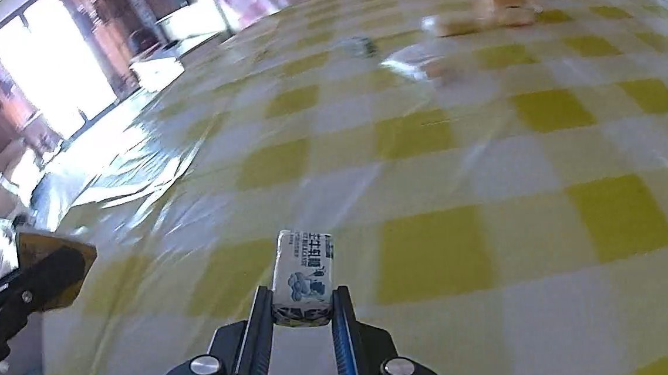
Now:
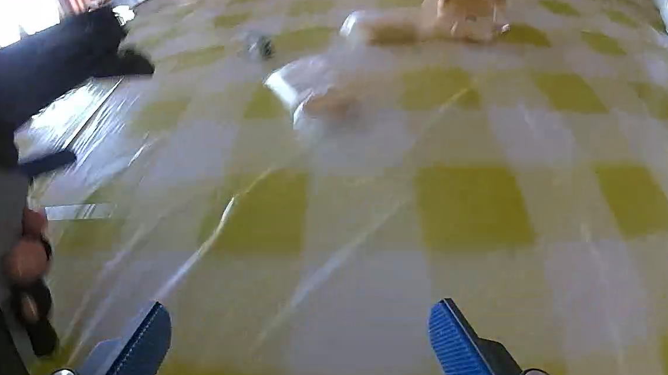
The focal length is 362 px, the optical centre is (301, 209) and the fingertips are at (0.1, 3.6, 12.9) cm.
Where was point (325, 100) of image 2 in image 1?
[434, 67]
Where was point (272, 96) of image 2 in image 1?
[392, 72]
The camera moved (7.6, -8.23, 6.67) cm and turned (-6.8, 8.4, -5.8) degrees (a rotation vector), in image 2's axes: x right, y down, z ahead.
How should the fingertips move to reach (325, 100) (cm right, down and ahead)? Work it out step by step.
Same point in image 1: (434, 67)
Lens distortion: too large to triangulate
Estimated depth ~ 22.7 cm
Right of the camera ~ 1.6 cm
Down from the camera ~ -7.1 cm
Offset = (right, down, depth) - fingertips = (1.6, -7.1, 22.7) - (0.1, 3.6, 12.9) = (1.5, -10.7, 9.8) cm
Is that point where the fingertips would close? no
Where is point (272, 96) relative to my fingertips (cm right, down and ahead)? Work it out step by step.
Same point in image 1: (392, 72)
Lens distortion: too large to triangulate
Estimated depth ~ 26.6 cm
Right of the camera ~ -2.2 cm
Down from the camera ~ -8.7 cm
Offset = (right, down, depth) - fingertips = (-2.2, -8.7, 26.6) - (0.1, 3.6, 12.9) = (-2.3, -12.3, 13.7) cm
Is that point where the fingertips would close? no
